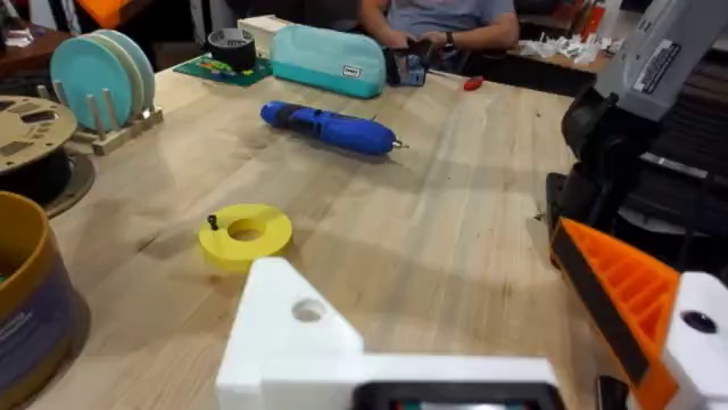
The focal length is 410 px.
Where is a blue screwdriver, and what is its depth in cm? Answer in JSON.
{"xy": [330, 125], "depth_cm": 58.0}
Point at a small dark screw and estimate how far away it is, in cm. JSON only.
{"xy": [212, 223], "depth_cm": 40.1}
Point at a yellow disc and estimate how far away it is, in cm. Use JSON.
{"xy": [246, 234], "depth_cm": 42.5}
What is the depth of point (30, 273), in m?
0.238
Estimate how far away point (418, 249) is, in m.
0.434
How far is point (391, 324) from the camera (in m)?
0.353
